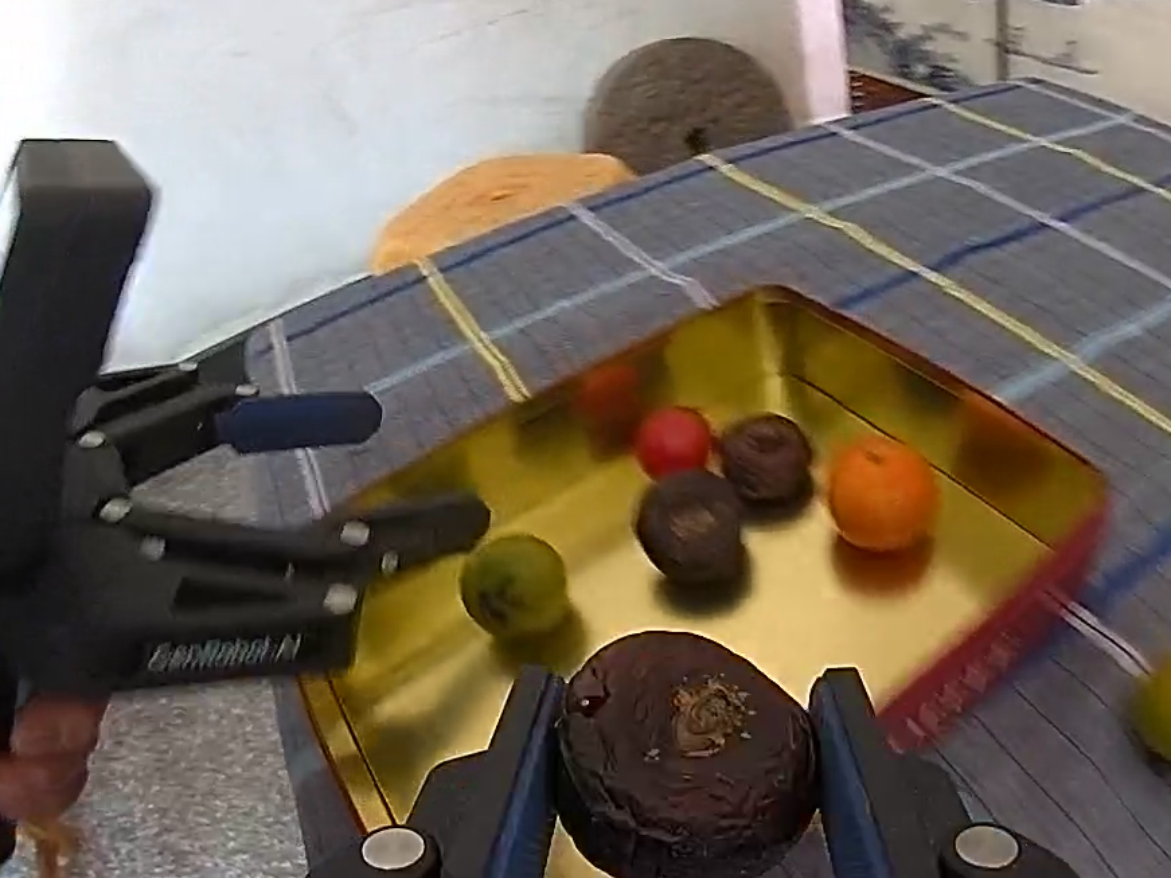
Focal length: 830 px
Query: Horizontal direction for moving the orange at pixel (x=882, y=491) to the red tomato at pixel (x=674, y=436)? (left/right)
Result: Left
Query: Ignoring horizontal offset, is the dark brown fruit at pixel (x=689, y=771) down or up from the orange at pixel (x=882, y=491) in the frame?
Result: Down
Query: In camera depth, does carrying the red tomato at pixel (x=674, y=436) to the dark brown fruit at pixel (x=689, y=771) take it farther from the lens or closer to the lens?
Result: Closer
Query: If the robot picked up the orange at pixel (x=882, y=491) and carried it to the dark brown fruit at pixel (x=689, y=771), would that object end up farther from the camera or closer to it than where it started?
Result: Closer
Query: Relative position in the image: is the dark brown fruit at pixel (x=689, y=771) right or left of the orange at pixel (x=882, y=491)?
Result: Left
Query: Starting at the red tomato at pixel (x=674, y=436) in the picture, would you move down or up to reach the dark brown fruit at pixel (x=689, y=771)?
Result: Down
